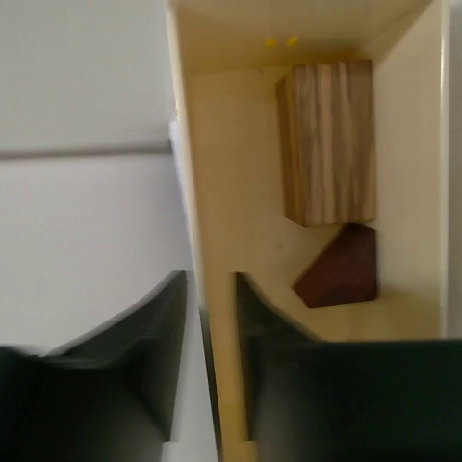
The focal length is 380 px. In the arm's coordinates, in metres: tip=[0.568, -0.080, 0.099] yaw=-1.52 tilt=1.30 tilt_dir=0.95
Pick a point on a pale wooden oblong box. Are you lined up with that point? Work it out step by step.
Pale wooden oblong box: at (227, 74)
Where the gripper would land if lowered vertically: (327, 261)
Offset right in the image ≈ -0.026 m
Offset up in the image ≈ 0.080 m
Image right, in the arm's axes = (cos(yaw), sin(yaw)) = (cos(-1.52), sin(-1.52)) = (0.051, -0.999)
Image up, in the arm's axes = (-sin(yaw), cos(yaw)) = (0.999, 0.051)
Move = offset right × image right + offset up × image up = -0.026 × (0.051, -0.999) + 0.080 × (0.999, 0.051) = (0.079, 0.030) m
New position = tip + move = (0.568, -0.080) + (0.079, 0.030) = (0.647, -0.050) m
Distance to move = √(0.079² + 0.030²) = 0.085 m
Lined up (within 0.02 m)? 0.085 ≥ 0.02, so no
